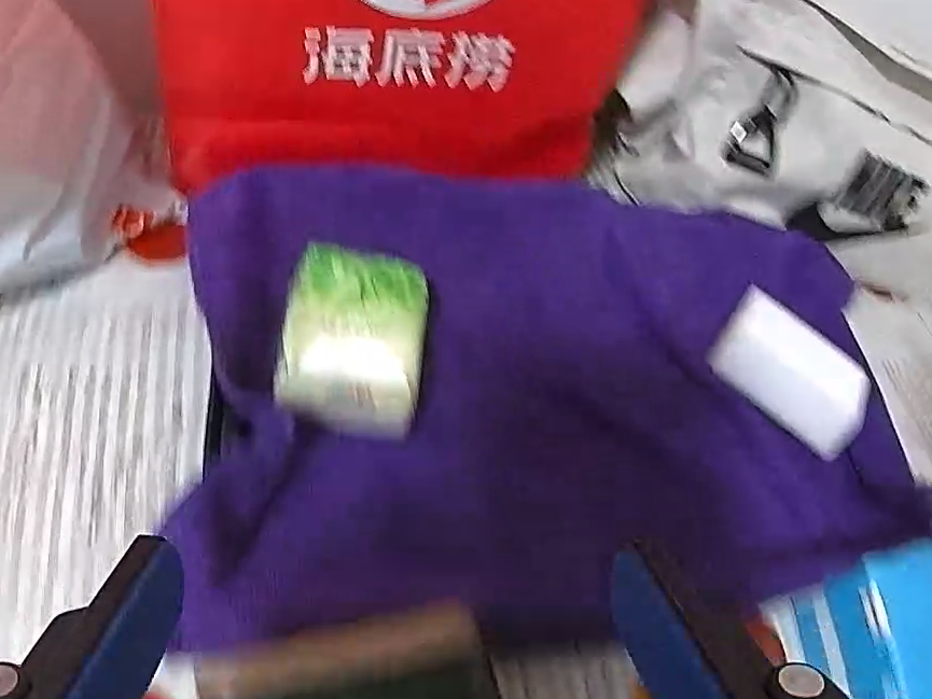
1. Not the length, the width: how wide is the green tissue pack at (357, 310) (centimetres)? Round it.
6
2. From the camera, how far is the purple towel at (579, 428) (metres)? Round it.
0.28
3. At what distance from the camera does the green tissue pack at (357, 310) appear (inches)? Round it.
11
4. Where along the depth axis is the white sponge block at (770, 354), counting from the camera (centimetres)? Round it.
28
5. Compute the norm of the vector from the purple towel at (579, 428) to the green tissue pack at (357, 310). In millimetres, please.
108
